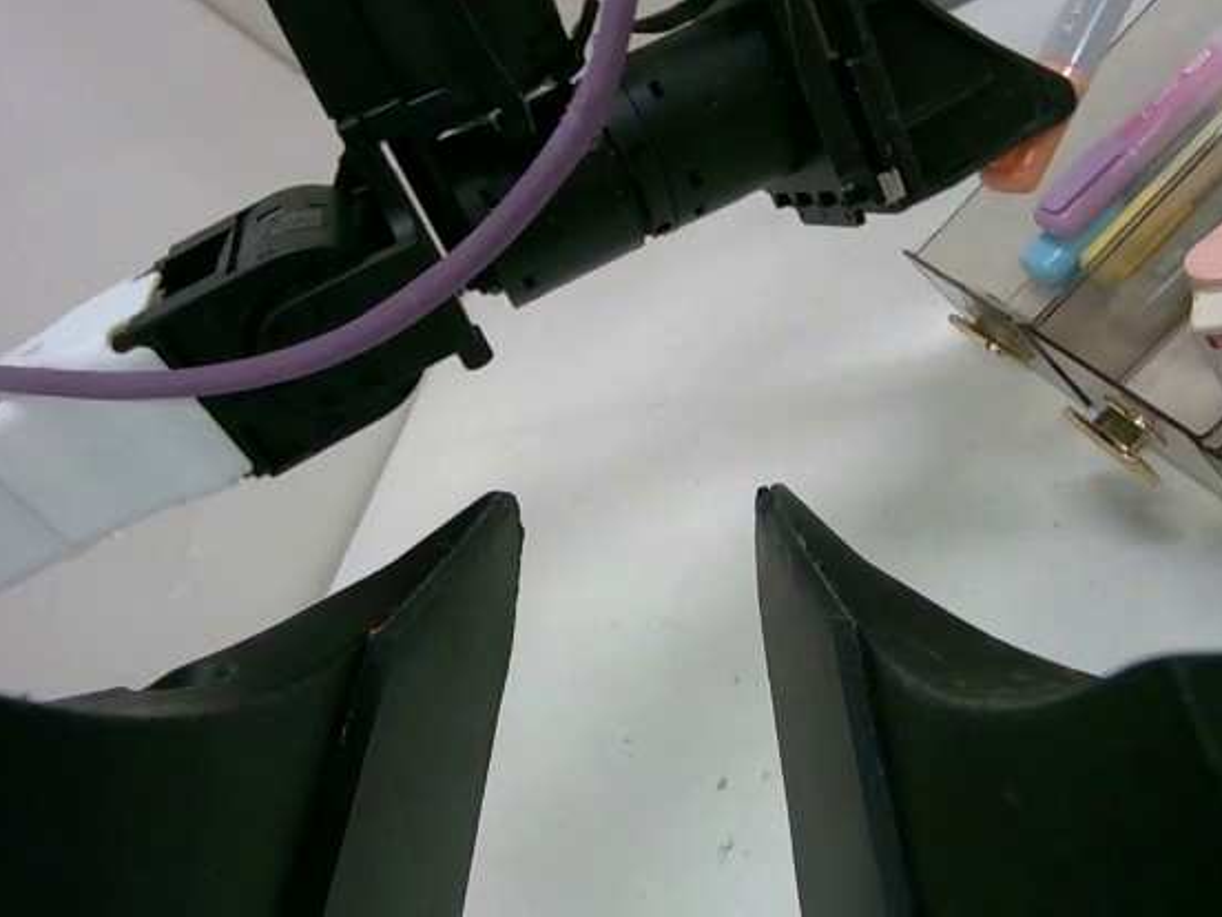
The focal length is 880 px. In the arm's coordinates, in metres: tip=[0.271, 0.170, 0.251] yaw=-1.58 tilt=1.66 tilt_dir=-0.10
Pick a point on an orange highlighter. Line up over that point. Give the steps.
Orange highlighter: at (1085, 32)
Spot straight below the gripper: (1160, 847)
Gap right in the picture ≈ 0.108 m (measured parallel to the ground, though from here the point appears left of the landing spot)
Gap up in the picture ≈ 0.180 m
Picture right, in the arm's axes = (cos(yaw), sin(yaw)) = (cos(-1.58), sin(-1.58)) = (-0.009, -1.000)
Picture up, in the arm's axes = (-sin(yaw), cos(yaw)) = (1.000, -0.009)
Move = gap right · picture right + gap up · picture up = 0.108 · (-0.009, -1.000) + 0.180 · (1.000, -0.009) = (0.179, -0.110) m
New position = tip + move = (0.271, 0.170) + (0.179, -0.110) = (0.450, 0.060) m
Length of the move = √(0.179² + (-0.110)²) = 0.210 m
Lined up already (within 0.02 m)? 0.210 ≥ 0.02, so no
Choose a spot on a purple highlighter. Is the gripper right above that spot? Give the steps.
Purple highlighter: at (1114, 162)
Spot straight below the gripper: (1160, 847)
Gap right in the picture ≈ 0.097 m (measured parallel to the ground, though from here the point appears left of the landing spot)
Gap up in the picture ≈ 0.231 m
Picture right, in the arm's axes = (cos(yaw), sin(yaw)) = (cos(-1.58), sin(-1.58)) = (-0.009, -1.000)
Picture up, in the arm's axes = (-sin(yaw), cos(yaw)) = (1.000, -0.009)
Move = gap right · picture right + gap up · picture up = 0.097 · (-0.009, -1.000) + 0.231 · (1.000, -0.009) = (0.230, -0.099) m
New position = tip + move = (0.271, 0.170) + (0.230, -0.099) = (0.501, 0.071) m
Length of the move = √(0.230² + (-0.099)²) = 0.250 m
Lined up (within 0.02 m)? 0.250 ≥ 0.02, so no
